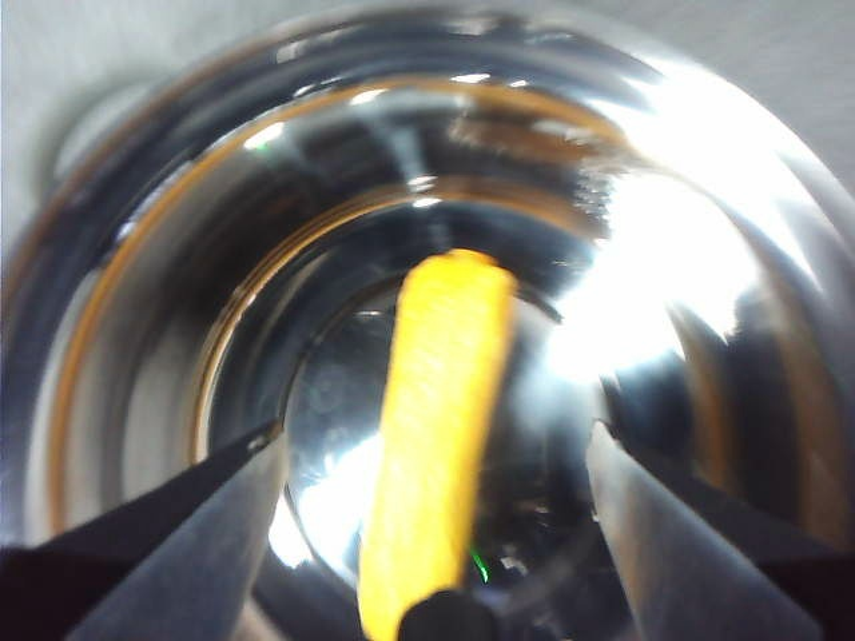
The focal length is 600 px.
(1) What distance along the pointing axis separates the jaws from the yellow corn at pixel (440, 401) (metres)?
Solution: 0.057 metres
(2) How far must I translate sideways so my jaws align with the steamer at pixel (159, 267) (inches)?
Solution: Left: 3.5 inches
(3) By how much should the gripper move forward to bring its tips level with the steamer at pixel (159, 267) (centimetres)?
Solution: 7.3 centimetres
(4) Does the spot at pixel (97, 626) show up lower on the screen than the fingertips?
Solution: Yes
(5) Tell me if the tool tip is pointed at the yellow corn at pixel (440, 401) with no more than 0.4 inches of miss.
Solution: No
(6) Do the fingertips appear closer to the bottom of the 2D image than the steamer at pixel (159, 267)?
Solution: Yes
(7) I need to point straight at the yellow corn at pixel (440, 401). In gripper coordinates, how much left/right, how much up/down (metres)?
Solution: Right: 0.001 metres; down: 0.023 metres
